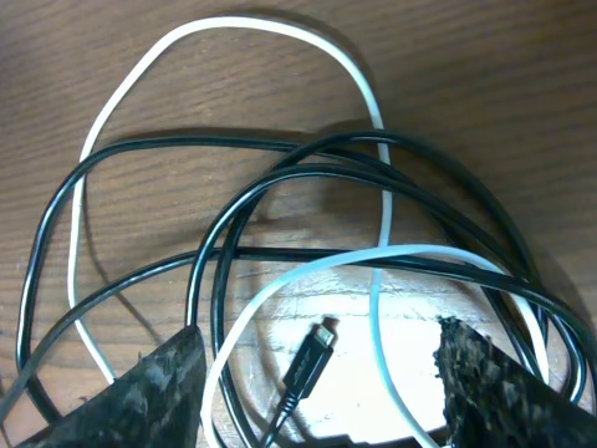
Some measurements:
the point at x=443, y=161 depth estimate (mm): 129
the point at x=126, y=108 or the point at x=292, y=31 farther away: point at x=126, y=108
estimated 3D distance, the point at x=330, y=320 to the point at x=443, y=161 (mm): 69
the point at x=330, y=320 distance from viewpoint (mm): 149
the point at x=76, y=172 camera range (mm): 175
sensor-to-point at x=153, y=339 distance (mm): 175
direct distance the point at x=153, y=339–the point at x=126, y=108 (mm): 97
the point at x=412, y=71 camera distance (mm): 132
